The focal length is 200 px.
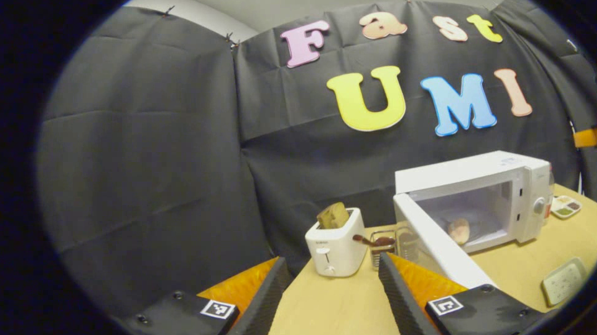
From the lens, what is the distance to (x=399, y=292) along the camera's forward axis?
0.078 metres

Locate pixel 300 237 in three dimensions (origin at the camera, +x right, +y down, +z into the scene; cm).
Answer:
(0.2, 39.6, 93.1)

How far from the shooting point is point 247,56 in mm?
1003

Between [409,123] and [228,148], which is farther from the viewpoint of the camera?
[228,148]

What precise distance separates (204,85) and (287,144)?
0.549 metres

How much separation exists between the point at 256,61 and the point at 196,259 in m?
1.163

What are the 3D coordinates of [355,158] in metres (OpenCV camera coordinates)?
(0.242, -0.044, 0.812)

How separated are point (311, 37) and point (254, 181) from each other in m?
0.943

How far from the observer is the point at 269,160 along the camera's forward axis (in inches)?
37.24

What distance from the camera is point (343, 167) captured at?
83.2 centimetres

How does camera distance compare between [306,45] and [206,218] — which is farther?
[306,45]

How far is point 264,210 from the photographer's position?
38.28 inches

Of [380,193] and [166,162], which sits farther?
[380,193]

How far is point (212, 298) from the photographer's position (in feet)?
0.254

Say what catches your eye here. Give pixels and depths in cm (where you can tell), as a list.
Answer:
- pale wooden table (329, 321)
- white toaster (335, 247): 47.8 cm
- white boxy microwave oven (478, 194)

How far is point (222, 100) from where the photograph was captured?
88.9 cm

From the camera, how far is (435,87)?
66.4 cm

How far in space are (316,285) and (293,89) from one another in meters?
0.935
